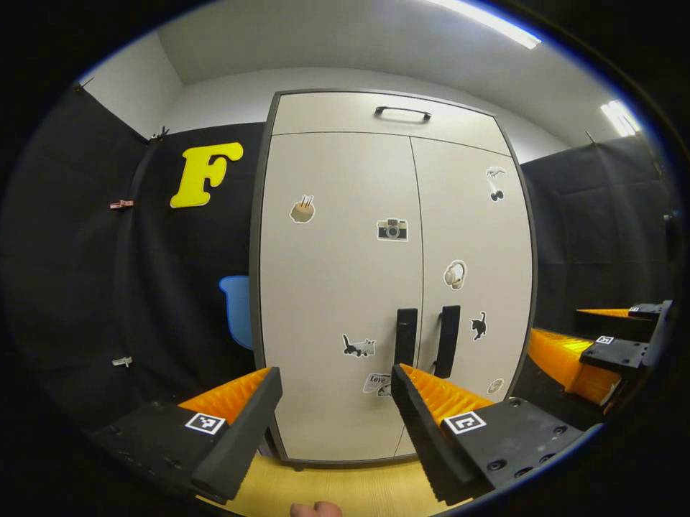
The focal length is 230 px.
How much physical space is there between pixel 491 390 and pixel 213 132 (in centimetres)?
137.5

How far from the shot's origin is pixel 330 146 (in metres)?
0.366

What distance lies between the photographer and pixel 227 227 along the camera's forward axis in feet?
2.380

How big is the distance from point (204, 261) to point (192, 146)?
590 mm

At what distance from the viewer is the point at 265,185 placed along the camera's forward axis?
1.155 feet

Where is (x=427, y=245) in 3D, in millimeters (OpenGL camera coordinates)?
(136, 24, -361)

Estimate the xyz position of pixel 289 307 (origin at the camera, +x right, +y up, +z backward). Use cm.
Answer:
(-8.6, -8.6, -34.0)

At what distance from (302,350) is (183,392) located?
84.4cm

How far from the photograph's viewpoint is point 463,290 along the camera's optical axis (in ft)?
1.178

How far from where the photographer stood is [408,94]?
0.395m

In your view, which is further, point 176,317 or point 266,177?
point 176,317

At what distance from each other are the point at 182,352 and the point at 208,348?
12.7 centimetres

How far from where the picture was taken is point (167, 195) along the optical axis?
67.5 cm

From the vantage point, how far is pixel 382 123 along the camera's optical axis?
0.381 meters

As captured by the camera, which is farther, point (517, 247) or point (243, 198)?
point (243, 198)

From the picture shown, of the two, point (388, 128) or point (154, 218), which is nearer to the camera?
point (388, 128)

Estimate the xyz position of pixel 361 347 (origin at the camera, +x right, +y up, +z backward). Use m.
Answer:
(0.027, -0.163, -0.343)

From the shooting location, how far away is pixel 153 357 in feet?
1.979

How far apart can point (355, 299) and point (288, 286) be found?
0.105 meters

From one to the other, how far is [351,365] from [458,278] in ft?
0.809

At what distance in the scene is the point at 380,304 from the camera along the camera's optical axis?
35.0 centimetres
